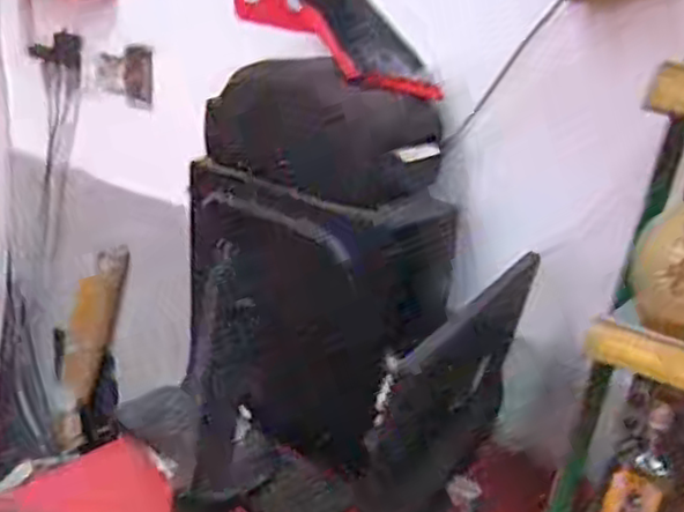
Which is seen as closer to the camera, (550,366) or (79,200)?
(550,366)

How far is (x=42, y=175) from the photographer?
1.884 meters

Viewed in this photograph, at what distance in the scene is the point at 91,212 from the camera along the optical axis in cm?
191.2

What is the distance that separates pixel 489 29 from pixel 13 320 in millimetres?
1447

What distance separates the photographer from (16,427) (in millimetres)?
2109

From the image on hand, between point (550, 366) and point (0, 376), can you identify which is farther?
point (0, 376)

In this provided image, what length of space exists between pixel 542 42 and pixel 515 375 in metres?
0.481

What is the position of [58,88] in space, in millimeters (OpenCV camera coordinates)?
(-600, -351, 1794)

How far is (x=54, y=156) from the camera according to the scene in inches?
73.35

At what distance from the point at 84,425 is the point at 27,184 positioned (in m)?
0.612

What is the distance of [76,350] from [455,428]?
4.051ft

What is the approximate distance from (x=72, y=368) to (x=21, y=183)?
1.519 ft

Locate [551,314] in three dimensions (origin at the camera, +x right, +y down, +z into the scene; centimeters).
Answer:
(30.8, 8.7, 117.4)

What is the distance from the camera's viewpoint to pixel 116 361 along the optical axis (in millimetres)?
1992

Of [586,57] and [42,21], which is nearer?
[586,57]

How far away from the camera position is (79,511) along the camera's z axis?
3.349 ft

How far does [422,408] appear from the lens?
1.090 meters

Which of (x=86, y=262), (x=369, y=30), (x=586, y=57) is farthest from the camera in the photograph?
(x=86, y=262)

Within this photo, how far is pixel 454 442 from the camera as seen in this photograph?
107.5 centimetres

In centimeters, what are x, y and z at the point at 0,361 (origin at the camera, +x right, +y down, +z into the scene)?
(-87.2, 27.3, 210.8)

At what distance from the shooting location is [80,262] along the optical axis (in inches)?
76.10

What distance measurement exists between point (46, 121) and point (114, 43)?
0.269 metres

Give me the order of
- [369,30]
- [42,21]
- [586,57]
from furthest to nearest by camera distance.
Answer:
[42,21] → [369,30] → [586,57]
